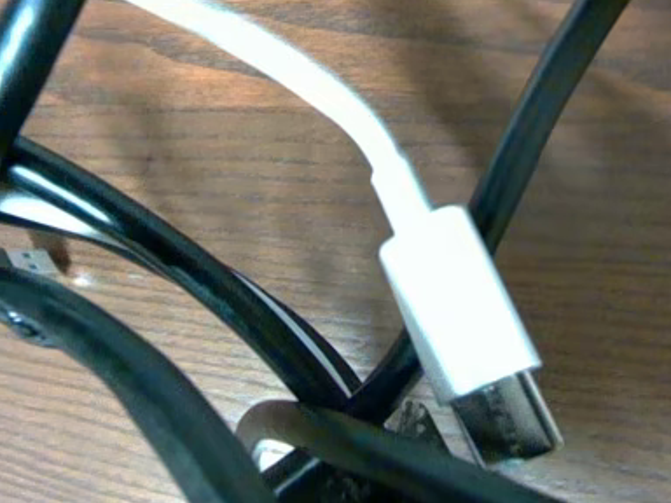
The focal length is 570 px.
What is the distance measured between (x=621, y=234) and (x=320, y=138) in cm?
8.1

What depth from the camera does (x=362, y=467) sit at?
0.07 metres

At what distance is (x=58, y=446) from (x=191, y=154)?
97 mm

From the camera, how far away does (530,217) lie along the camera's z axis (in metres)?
0.14

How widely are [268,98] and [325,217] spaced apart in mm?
40

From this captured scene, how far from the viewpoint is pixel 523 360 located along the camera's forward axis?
0.08 metres

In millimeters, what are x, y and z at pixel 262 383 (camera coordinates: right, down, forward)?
(-19, 36, 155)

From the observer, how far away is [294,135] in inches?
6.33

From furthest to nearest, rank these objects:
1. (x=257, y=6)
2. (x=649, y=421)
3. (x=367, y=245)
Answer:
1. (x=257, y=6)
2. (x=367, y=245)
3. (x=649, y=421)

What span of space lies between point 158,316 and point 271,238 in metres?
0.04

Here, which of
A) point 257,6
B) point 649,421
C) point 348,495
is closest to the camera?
point 348,495

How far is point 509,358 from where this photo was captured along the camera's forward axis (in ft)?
0.27

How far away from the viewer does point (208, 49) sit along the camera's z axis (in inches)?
6.84

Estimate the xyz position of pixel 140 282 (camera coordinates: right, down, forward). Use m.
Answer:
(-0.057, 0.009, 0.171)

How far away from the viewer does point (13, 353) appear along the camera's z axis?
184mm

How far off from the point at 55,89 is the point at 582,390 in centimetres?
18.4

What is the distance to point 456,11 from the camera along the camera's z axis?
0.15m

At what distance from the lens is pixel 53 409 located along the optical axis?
6.94 inches

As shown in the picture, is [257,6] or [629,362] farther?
[257,6]

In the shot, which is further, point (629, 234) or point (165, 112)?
point (165, 112)

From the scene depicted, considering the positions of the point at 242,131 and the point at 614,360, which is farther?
the point at 242,131

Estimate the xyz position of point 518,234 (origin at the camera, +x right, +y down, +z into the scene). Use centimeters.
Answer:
(4.5, -0.4, 13.8)

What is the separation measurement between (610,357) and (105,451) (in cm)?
14.1
